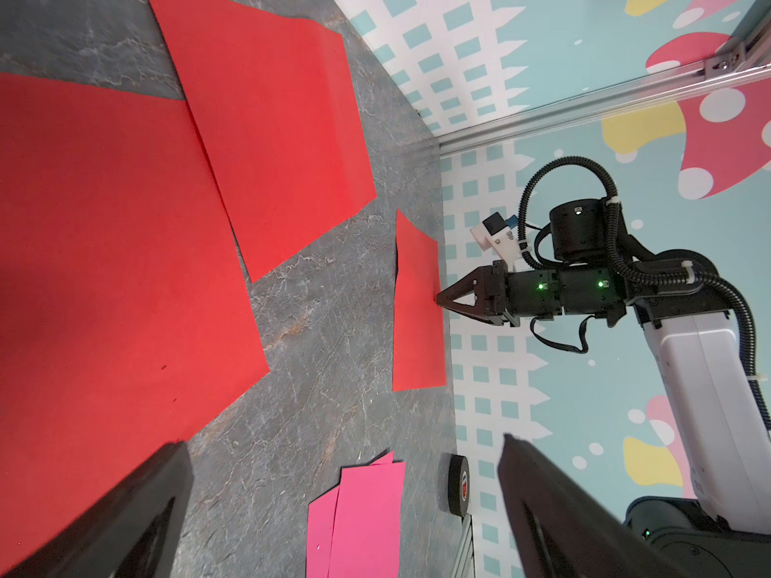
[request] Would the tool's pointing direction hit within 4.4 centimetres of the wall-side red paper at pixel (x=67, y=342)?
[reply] No
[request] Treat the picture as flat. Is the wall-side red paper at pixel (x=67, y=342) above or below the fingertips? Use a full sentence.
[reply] In the picture, the wall-side red paper at pixel (x=67, y=342) is above the fingertips.
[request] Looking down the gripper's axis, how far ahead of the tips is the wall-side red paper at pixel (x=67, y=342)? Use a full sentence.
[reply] Moving straight along its axis, the tool tip reaches the level of the wall-side red paper at pixel (x=67, y=342) after 3.4 centimetres.
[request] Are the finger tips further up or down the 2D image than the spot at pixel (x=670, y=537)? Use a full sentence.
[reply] In the 2D image, the finger tips appear further up.
